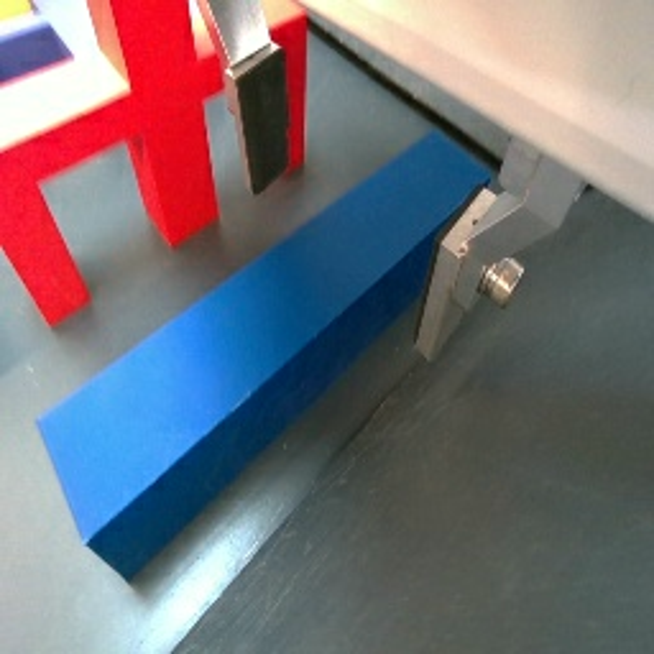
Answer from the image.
Input: the depth at the spot at x=328, y=111?
(A) 27.9 centimetres
(B) 46.6 centimetres
(C) 16.7 centimetres
Output: A
Input: Range to the spot at x=466, y=381?
(A) 6.9 centimetres
(B) 14.8 centimetres
Output: B
Input: Depth to the spot at x=629, y=279, please.
(A) 9.6 centimetres
(B) 21.8 centimetres
(C) 32.9 centimetres
(D) 14.4 centimetres
Output: D
Input: What depth does the camera see the spot at x=632, y=348 at?
(A) 7.7 centimetres
(B) 11.9 centimetres
(C) 5.0 centimetres
(D) 3.3 centimetres
Output: B
Input: Which is closer: the spot at x=297, y=471, the spot at x=49, y=26?
(A) the spot at x=297, y=471
(B) the spot at x=49, y=26
Output: A
Input: Find the distance between the spot at x=639, y=269 and the camera.
(A) 7.7 centimetres
(B) 4.1 centimetres
(C) 2.2 centimetres
(D) 14.6 centimetres
Output: D
